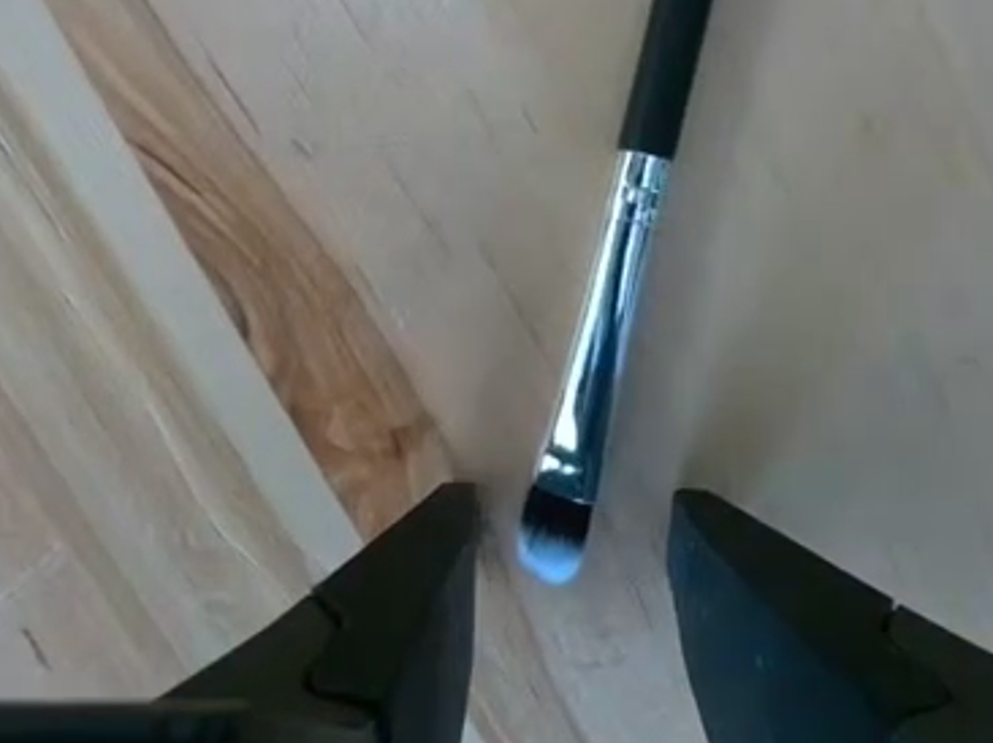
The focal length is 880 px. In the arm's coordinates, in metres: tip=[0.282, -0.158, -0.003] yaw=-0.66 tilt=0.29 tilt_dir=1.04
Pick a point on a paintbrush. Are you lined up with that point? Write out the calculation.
Paintbrush: at (611, 302)
Going straight down, the gripper lands at: (583, 543)
Offset right in the image ≈ 0.004 m
Offset up in the image ≈ 0.029 m
Image right, in the arm's axes = (cos(yaw), sin(yaw)) = (cos(-0.66), sin(-0.66)) = (0.790, -0.613)
Image up, in the arm's axes = (-sin(yaw), cos(yaw)) = (0.613, 0.790)
Move = offset right · image right + offset up · image up = 0.004 · (0.790, -0.613) + 0.029 · (0.613, 0.790) = (0.021, 0.020) m
Target = tip + move = (0.282, -0.158) + (0.021, 0.020) = (0.303, -0.138) m
Distance to move = √(0.021² + 0.020²) = 0.029 m
Lined up (within 0.02 m)? 0.029 ≥ 0.02, so no
